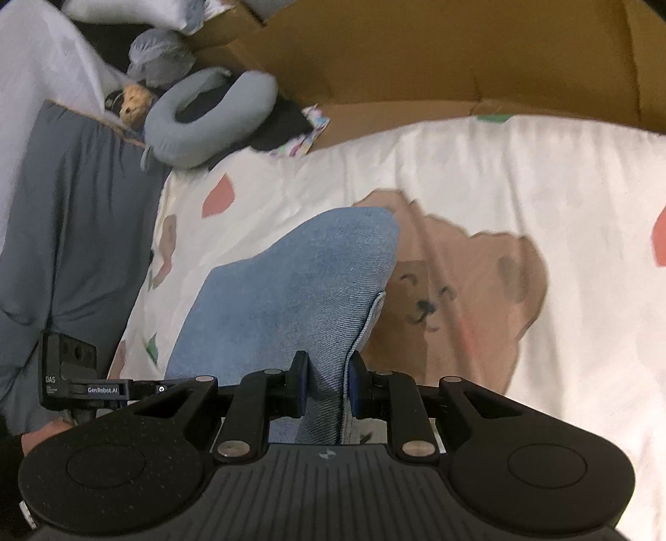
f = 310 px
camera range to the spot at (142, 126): 58.4 centimetres.
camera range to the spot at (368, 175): 34.3 centimetres.
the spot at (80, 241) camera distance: 50.7 centimetres.
